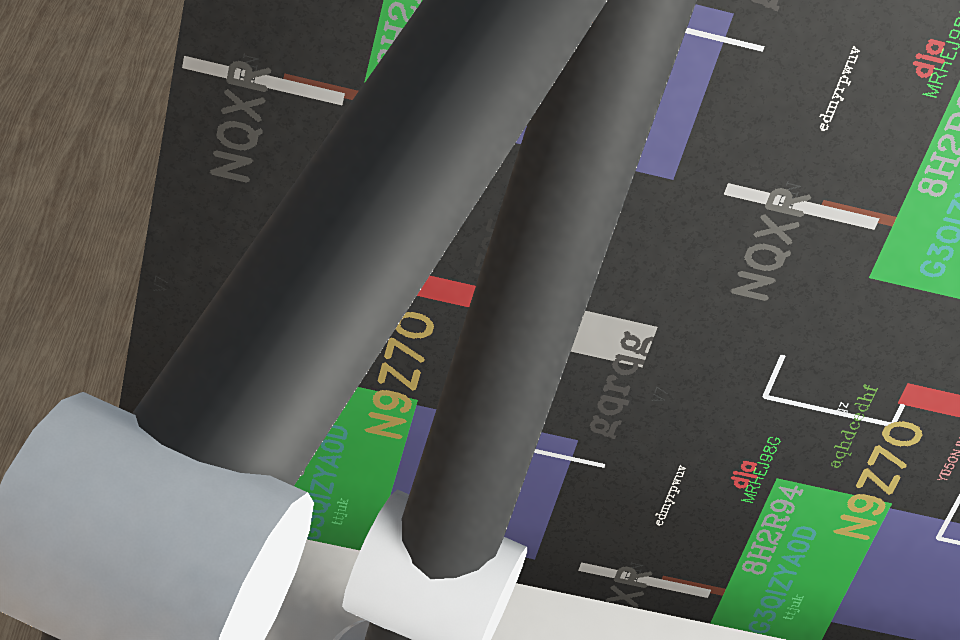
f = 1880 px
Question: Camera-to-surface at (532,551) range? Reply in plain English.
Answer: The estimated depth of the surface at (532,551) from the camera is 131.7 cm.

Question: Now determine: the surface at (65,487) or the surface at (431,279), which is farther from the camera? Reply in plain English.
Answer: Depth comparison of the surface at (65,487) and the surface at (431,279): the farther is the surface at (431,279).

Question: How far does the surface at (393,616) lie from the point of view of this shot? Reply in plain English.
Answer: The depth of the surface at (393,616) is 99.3 cm.

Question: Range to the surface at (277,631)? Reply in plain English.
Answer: Judging by eye, the surface at (277,631) is 111.3 cm from the camera.

